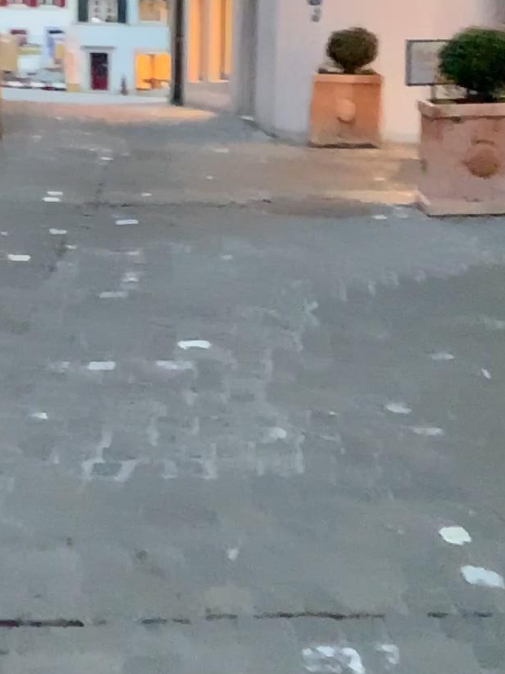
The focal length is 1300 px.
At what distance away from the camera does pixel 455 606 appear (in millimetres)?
2541

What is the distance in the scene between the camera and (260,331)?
440 centimetres

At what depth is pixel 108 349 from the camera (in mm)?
4175

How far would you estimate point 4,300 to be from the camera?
15.6ft

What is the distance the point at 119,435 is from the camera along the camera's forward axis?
3426mm

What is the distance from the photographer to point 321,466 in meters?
3.24

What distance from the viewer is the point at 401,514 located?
2965 millimetres
